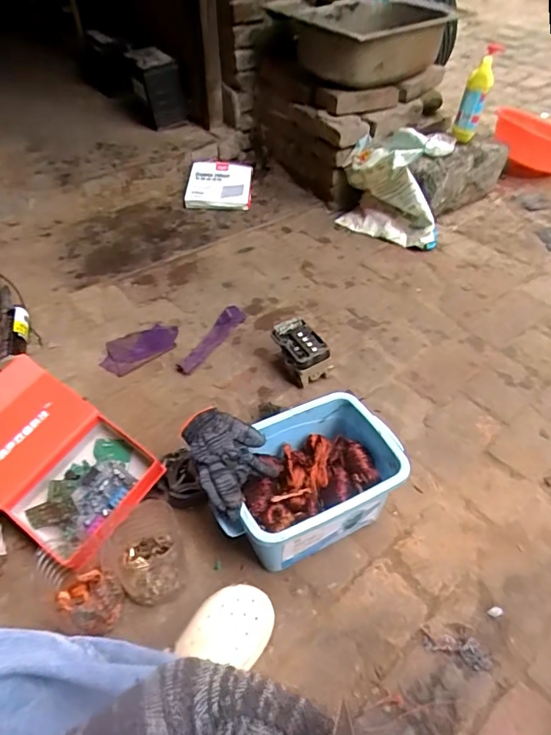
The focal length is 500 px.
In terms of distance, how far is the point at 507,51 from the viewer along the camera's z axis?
2121mm

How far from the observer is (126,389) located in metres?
1.080

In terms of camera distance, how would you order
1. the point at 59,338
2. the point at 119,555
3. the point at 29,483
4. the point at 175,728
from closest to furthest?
the point at 175,728
the point at 119,555
the point at 29,483
the point at 59,338

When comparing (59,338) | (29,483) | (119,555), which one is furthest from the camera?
(59,338)

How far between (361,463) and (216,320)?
544 millimetres

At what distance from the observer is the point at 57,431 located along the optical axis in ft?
2.857

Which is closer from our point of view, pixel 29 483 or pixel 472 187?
pixel 29 483

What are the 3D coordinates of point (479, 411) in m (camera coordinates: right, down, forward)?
(0.402, 0.086, 0.986)

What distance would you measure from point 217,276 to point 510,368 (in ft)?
2.458

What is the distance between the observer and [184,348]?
44.79 inches

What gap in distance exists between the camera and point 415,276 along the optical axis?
4.189ft

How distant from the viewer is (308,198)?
1502mm

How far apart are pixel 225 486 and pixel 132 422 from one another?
1.267 feet

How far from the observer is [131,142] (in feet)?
4.980

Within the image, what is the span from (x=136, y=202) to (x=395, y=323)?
0.888m

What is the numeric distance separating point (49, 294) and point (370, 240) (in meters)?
0.867

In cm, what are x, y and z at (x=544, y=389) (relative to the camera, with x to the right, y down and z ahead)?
(55.1, 4.4, 102.0)

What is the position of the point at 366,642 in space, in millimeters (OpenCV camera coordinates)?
(131, 396, 719)

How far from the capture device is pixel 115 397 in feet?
3.486

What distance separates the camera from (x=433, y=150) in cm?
129.2

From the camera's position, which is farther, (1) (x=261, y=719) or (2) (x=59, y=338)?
(2) (x=59, y=338)

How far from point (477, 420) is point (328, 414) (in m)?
0.333
